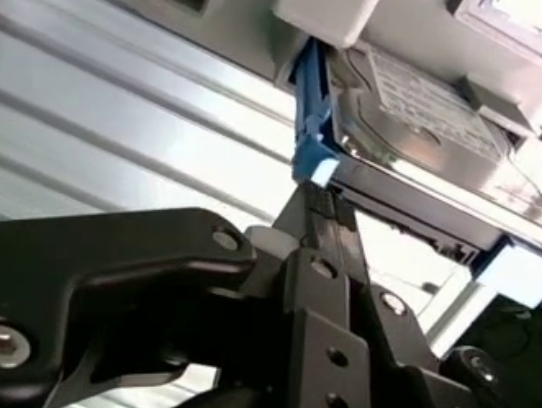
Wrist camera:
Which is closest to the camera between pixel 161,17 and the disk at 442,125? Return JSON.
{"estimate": "disk at 442,125"}
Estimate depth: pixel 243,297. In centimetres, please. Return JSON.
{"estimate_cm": 11.3}
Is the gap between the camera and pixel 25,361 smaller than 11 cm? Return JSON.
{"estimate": true}
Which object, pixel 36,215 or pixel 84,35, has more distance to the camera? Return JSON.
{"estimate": "pixel 36,215"}
